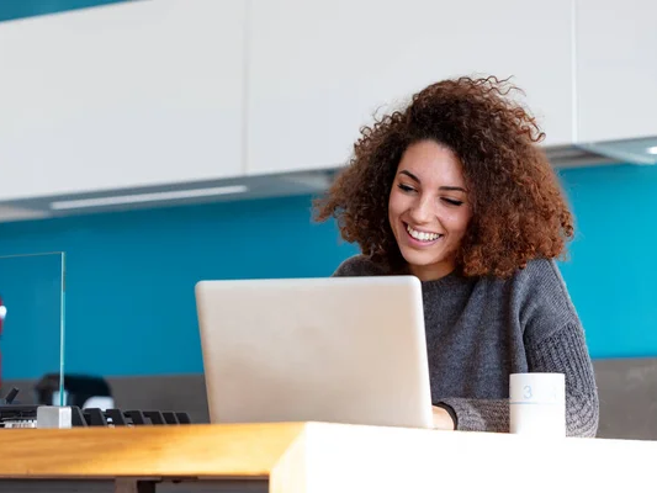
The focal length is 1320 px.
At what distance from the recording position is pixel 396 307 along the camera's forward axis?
159cm

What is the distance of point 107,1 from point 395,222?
7.50ft

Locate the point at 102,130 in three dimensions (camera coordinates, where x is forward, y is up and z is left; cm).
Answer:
(383, 34, 66)

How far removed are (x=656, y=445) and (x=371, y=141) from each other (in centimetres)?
93

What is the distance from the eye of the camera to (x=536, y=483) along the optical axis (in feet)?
5.53

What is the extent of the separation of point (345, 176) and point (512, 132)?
377 mm

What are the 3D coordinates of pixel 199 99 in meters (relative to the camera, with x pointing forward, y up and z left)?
(3.67, 0.41, 0.36)

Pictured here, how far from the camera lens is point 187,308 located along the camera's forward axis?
4.21m

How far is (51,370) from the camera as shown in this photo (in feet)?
7.26

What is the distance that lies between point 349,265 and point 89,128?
5.11ft

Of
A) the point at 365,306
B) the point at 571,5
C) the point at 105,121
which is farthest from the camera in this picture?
the point at 105,121

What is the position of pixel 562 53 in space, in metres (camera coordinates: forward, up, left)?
(3.12, 0.46, -0.55)

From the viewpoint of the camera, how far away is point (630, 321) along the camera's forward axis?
11.4 ft

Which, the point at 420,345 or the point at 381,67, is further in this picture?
the point at 381,67

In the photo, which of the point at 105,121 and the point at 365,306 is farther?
the point at 105,121

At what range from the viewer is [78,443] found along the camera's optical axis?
4.62 feet

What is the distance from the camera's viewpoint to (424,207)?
2.33 meters

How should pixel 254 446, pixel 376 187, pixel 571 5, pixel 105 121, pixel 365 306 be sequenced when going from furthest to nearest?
pixel 105 121
pixel 571 5
pixel 376 187
pixel 365 306
pixel 254 446

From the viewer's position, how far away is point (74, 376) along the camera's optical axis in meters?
4.28

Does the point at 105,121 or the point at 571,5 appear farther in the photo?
the point at 105,121

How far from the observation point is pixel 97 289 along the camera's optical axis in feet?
14.4

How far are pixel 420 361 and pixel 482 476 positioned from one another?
16 centimetres

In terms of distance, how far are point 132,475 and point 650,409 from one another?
2161mm
